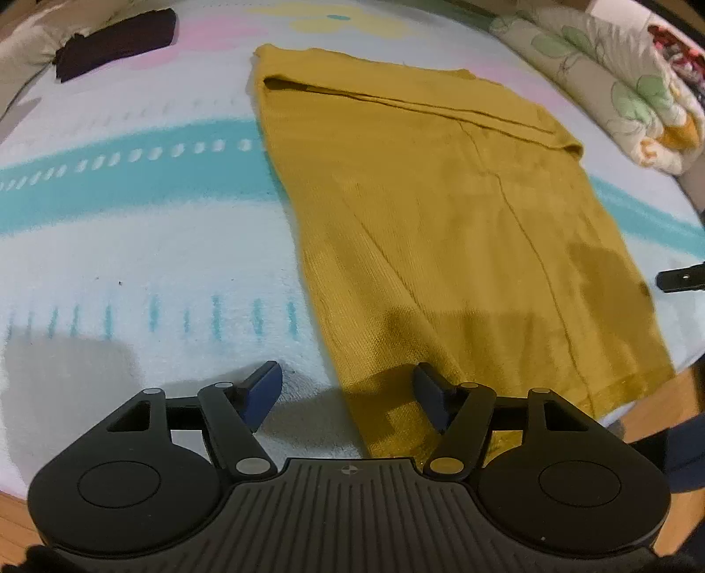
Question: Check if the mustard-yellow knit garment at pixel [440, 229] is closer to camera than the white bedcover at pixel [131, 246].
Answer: No.

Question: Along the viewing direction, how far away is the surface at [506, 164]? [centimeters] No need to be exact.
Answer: 26 centimeters.

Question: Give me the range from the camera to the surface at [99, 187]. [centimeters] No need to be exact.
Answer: 17 centimeters.

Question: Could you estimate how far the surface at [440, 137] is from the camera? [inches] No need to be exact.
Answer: 10 inches.

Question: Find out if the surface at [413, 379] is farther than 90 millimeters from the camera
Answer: Yes.

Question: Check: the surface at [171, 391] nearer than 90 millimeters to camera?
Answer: No.

